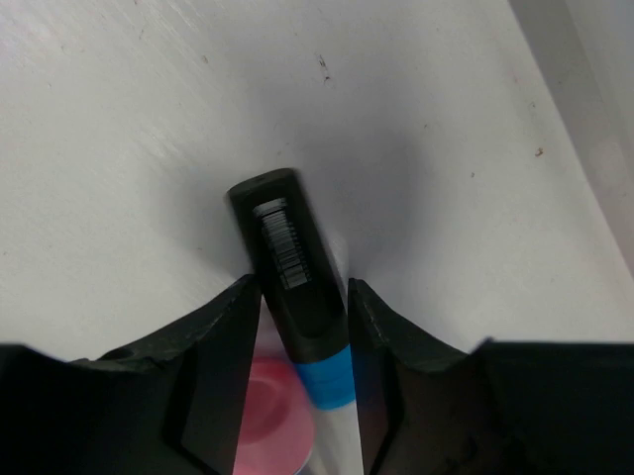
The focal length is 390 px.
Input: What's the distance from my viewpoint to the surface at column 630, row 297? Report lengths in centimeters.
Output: Depth: 16.3 cm.
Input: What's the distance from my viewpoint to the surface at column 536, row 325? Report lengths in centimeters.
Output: Depth: 16.8 cm.
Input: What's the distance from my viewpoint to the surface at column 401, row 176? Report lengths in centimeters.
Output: Depth: 13.1 cm.
